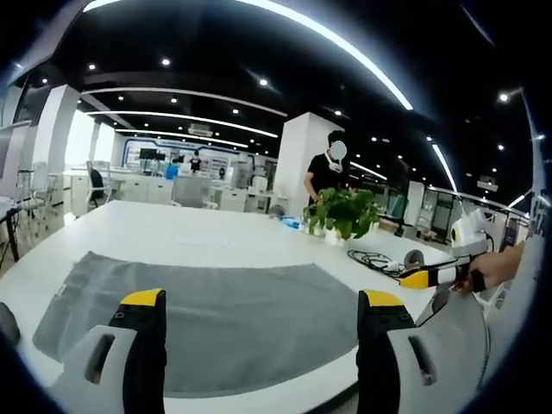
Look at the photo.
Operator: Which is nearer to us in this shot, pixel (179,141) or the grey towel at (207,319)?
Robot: The grey towel at (207,319)
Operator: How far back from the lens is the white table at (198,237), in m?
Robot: 0.660m
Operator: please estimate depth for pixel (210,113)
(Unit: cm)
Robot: 460.1cm
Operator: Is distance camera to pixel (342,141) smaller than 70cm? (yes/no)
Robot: No
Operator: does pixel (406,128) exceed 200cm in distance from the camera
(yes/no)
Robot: Yes
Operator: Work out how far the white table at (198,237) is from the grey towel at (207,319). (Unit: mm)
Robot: 435mm
